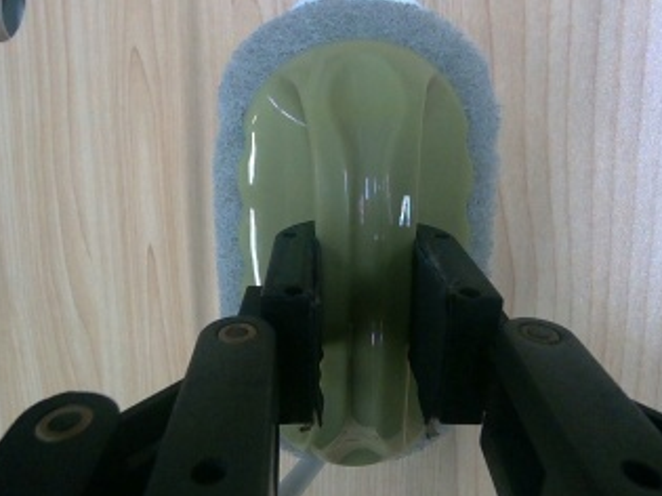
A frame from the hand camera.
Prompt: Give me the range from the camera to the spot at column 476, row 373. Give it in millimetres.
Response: Its depth is about 79 mm.

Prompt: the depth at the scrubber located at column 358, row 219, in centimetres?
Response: Roughly 10 cm from the viewpoint.

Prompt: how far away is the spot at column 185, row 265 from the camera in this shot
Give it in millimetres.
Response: It's 226 mm away.

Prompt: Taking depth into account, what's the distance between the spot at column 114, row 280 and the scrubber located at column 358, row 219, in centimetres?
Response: I'd say 20 cm.

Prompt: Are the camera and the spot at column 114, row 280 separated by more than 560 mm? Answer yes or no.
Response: No.

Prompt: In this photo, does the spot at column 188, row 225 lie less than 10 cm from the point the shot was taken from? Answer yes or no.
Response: No.

